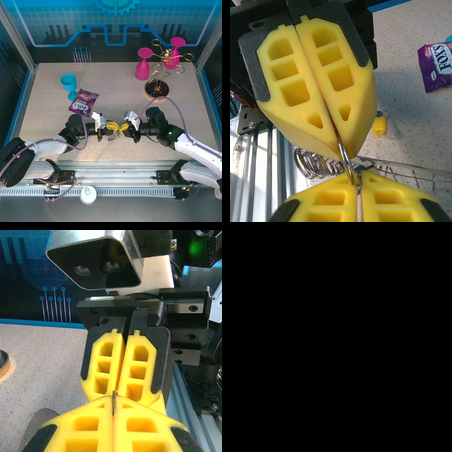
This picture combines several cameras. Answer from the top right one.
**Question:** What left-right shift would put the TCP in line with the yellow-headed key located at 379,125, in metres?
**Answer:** Should be 0.038 m to the right.

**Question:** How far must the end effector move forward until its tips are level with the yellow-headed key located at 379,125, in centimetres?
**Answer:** Estimated 20.1 cm.

